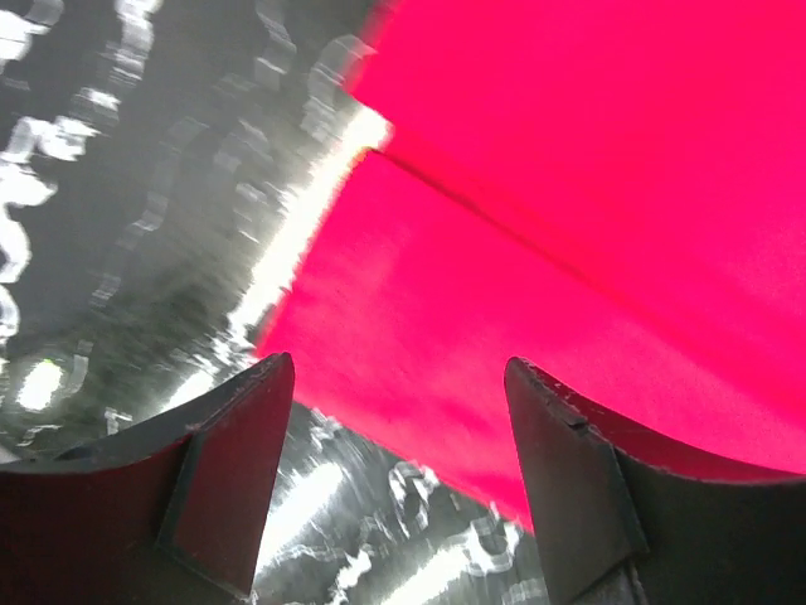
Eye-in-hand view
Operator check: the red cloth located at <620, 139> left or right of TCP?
Right, I think.
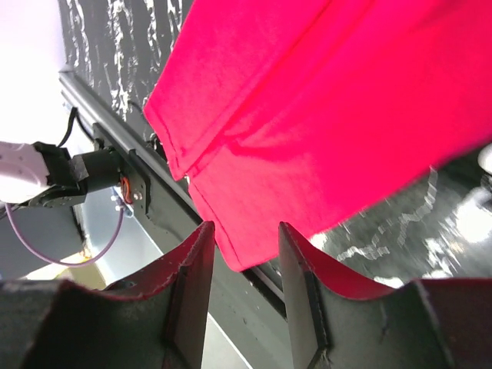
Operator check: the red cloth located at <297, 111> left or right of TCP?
Right, I think.
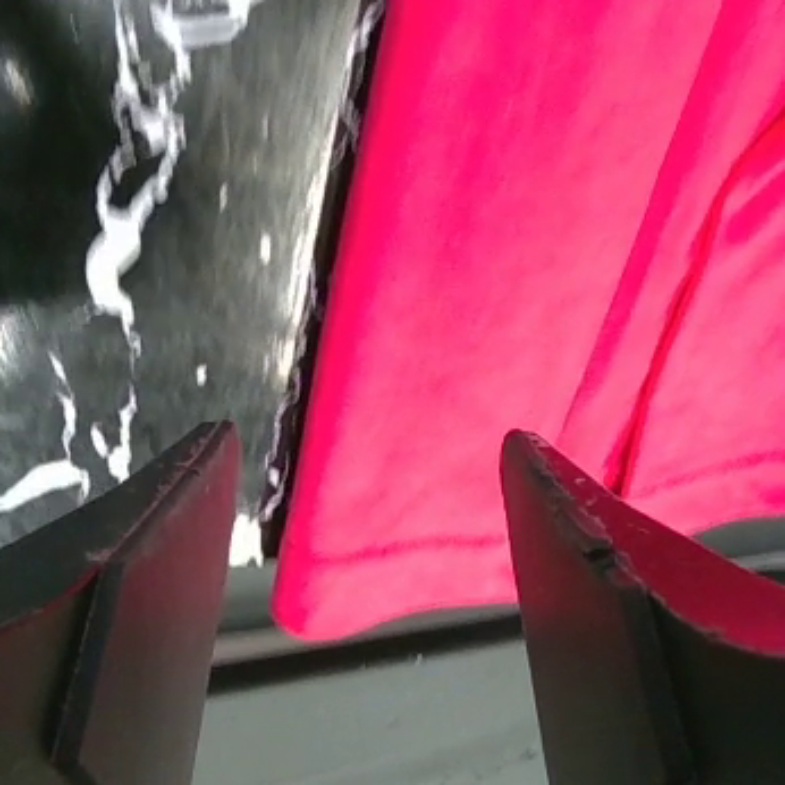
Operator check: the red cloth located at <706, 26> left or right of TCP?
Right, I think.
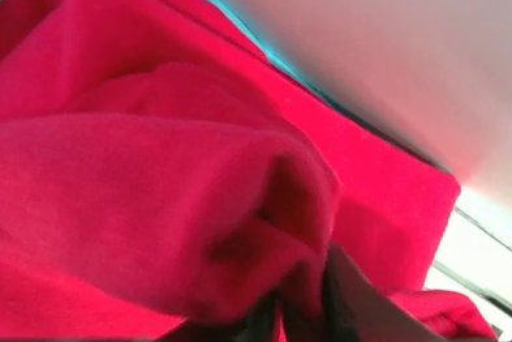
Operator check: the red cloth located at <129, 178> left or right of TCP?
Left, I think.
